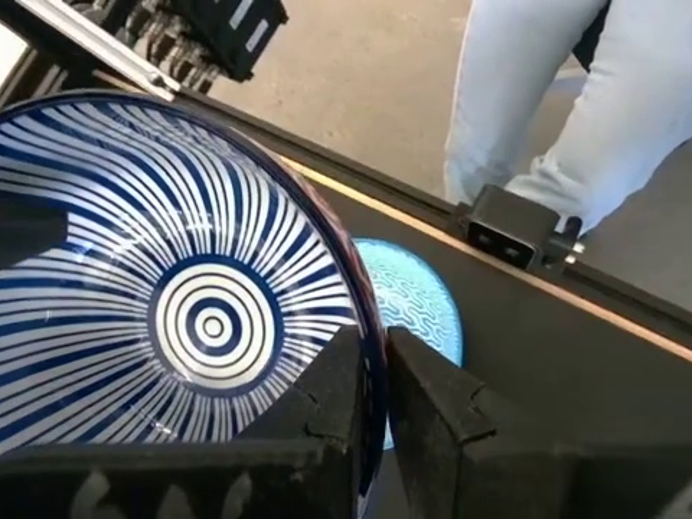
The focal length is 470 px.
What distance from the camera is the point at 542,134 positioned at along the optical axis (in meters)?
1.147

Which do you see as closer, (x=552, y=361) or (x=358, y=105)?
(x=552, y=361)

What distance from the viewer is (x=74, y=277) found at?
0.448 feet

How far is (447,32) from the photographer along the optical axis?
50.52 inches

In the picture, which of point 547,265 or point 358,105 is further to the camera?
point 358,105

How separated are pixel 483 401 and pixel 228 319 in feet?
0.296

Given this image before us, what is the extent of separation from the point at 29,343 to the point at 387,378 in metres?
0.112

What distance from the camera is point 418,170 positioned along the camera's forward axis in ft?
3.851

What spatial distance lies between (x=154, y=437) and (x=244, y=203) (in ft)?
0.250

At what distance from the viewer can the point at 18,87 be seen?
44.0 cm

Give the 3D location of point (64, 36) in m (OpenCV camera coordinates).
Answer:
(-0.249, -0.197, 0.402)

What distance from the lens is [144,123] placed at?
0.116 m

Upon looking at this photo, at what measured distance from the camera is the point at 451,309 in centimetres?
25.6

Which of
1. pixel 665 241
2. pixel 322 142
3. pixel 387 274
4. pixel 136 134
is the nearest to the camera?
pixel 136 134

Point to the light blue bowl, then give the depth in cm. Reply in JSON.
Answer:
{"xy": [421, 303], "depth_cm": 27.3}

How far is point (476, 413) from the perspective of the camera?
0.216 feet

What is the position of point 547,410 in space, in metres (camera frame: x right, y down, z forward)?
(0.121, 0.091, 0.284)
